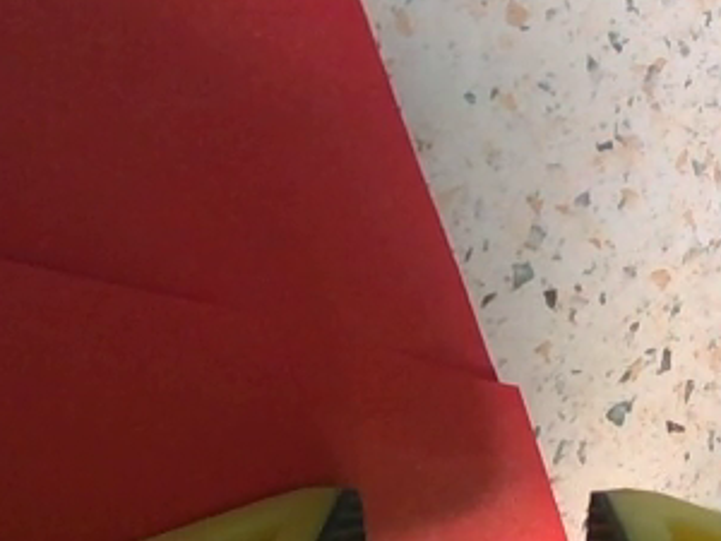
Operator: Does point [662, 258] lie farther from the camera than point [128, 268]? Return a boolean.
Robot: True
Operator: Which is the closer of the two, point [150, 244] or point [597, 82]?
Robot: Point [150, 244]
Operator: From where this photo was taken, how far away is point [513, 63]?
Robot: 99 mm
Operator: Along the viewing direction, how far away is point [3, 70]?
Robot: 71 mm
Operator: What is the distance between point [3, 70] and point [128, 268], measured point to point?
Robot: 18 mm
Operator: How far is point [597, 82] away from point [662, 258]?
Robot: 26 mm
